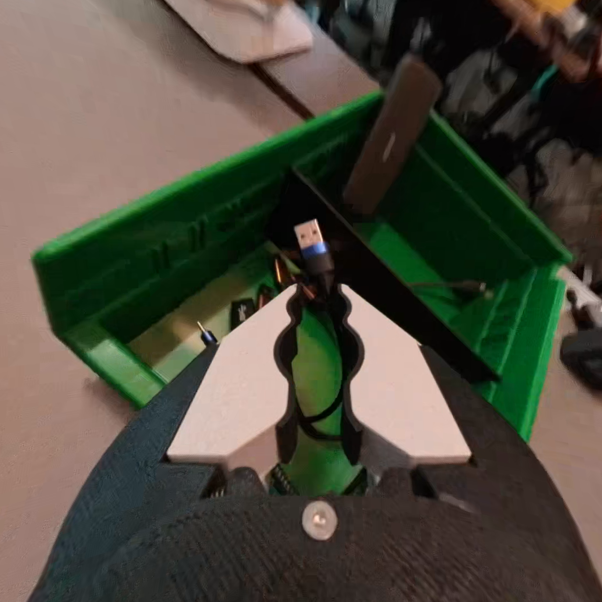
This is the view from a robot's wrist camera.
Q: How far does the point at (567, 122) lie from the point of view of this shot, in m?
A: 1.401 m
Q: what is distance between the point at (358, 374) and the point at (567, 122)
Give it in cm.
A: 204.6 cm
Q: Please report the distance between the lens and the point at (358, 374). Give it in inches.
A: 3.2 in
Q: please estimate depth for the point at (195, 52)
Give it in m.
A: 0.323 m
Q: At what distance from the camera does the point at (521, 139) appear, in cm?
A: 146.7 cm
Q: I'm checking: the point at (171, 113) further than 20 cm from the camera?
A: Yes
